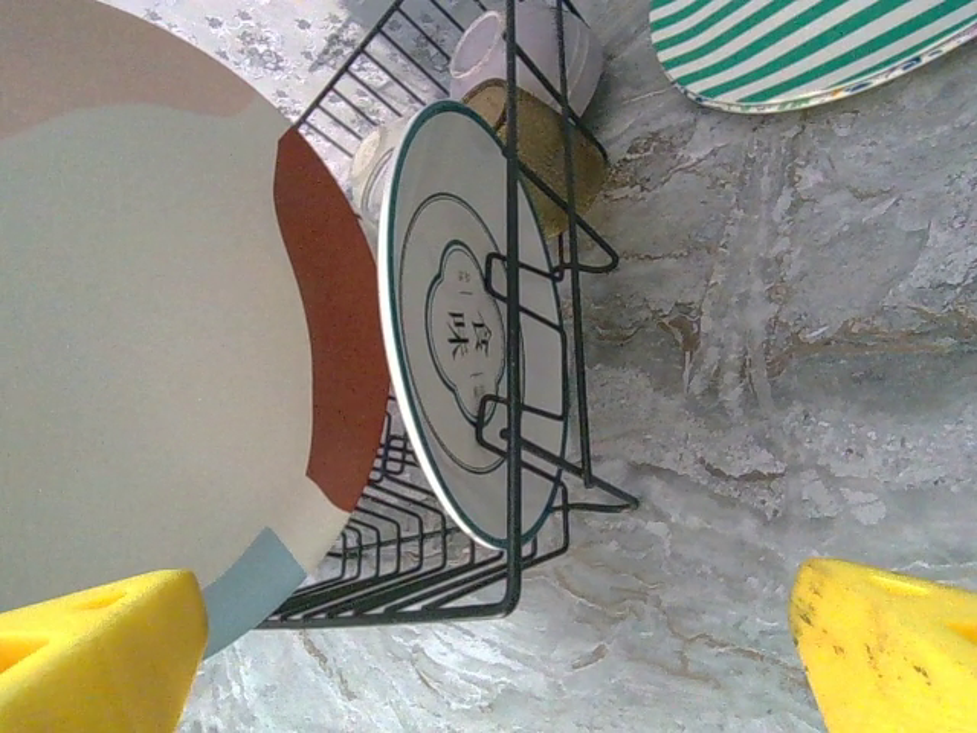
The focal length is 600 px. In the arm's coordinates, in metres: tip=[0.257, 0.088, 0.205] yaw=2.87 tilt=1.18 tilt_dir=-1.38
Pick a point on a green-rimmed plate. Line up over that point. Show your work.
Green-rimmed plate: at (751, 57)
Where the gripper would land: (907, 651)
Error right in the image ~ 0.029 m, after correcting for the viewing angle (in raw pixels, the point is left of the landing spot)
Error up in the image ~ 0.285 m
Image right, in the arm's axes = (cos(yaw), sin(yaw)) = (cos(2.87), sin(2.87)) = (-0.963, 0.268)
Image up, in the arm's axes = (-sin(yaw), cos(yaw)) = (-0.268, -0.963)
Move = error right * image right + error up * image up = 0.029 * (-0.963, 0.268) + 0.285 * (-0.268, -0.963) = (-0.104, -0.267) m
Target = tip + move = (0.257, 0.088) + (-0.104, -0.267) = (0.153, -0.179) m
Distance to move = sqrt((-0.104)**2 + (-0.267)**2) = 0.287 m
Lined up already (within 0.02 m)? 0.287 >= 0.02, so no
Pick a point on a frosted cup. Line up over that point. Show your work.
Frosted cup: at (480, 54)
Where the gripper would land: (907, 651)
Error right in the image ~ -0.101 m
Error up in the image ~ 0.359 m
Image right, in the arm's axes = (cos(yaw), sin(yaw)) = (cos(2.87), sin(2.87)) = (-0.963, 0.268)
Image up, in the arm's axes = (-sin(yaw), cos(yaw)) = (-0.268, -0.963)
Move = error right * image right + error up * image up = -0.101 * (-0.963, 0.268) + 0.359 * (-0.268, -0.963) = (0.001, -0.373) m
Target = tip + move = (0.257, 0.088) + (0.001, -0.373) = (0.258, -0.285) m
Distance to move = sqrt(0.001**2 + (-0.373)**2) = 0.373 m
Lined up already (within 0.02 m)? 0.373 >= 0.02, so no
